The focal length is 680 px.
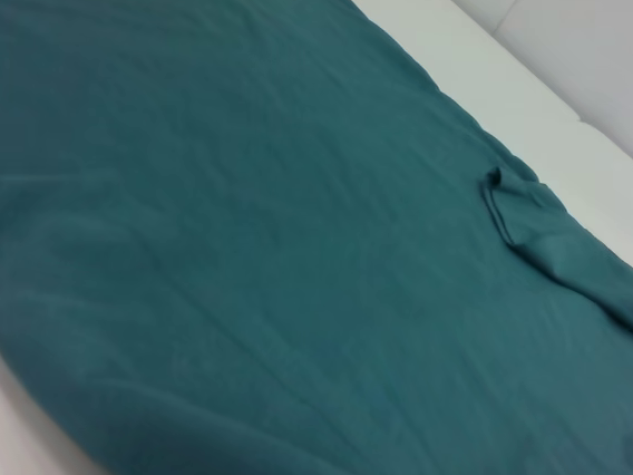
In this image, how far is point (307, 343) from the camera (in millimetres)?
301

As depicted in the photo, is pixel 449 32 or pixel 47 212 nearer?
pixel 47 212

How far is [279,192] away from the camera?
1.271 feet

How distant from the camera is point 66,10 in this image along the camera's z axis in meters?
0.419

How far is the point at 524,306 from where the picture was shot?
0.432 m

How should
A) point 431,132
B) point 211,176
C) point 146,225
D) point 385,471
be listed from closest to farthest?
point 385,471, point 146,225, point 211,176, point 431,132

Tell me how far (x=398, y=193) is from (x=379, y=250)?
0.081 m

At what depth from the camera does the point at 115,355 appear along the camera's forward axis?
24.3 centimetres

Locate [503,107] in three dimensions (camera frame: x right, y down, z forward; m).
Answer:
(0.207, -0.145, 0.766)

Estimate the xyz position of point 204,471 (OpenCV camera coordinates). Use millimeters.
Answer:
(-37, 78, 227)

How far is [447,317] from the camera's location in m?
0.378

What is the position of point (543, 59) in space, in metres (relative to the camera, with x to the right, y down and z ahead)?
(0.317, -0.249, 0.969)

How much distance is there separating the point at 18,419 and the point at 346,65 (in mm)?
451

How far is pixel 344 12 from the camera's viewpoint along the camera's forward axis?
0.706 metres

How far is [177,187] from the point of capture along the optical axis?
0.340 m

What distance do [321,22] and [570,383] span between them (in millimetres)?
412

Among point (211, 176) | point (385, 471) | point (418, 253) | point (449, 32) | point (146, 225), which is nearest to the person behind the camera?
point (385, 471)

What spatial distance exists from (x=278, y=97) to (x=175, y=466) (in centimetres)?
31.2

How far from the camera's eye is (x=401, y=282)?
0.381 metres

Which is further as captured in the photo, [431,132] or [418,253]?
[431,132]

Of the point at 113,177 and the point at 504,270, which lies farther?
the point at 504,270

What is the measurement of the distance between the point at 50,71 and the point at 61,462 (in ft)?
0.730

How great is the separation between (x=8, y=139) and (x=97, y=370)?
12.7 cm
